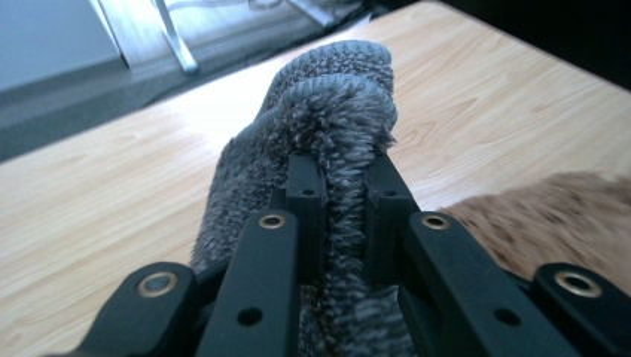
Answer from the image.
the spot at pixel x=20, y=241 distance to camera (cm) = 28
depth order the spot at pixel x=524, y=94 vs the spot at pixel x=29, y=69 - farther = spot at pixel x=29, y=69
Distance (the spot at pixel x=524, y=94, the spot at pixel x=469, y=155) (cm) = 14
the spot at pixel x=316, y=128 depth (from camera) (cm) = 11
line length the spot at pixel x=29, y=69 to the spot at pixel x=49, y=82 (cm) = 11
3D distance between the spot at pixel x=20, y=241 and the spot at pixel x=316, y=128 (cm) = 32
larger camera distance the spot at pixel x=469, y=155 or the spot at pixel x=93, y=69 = spot at pixel x=93, y=69
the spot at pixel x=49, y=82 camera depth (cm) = 145
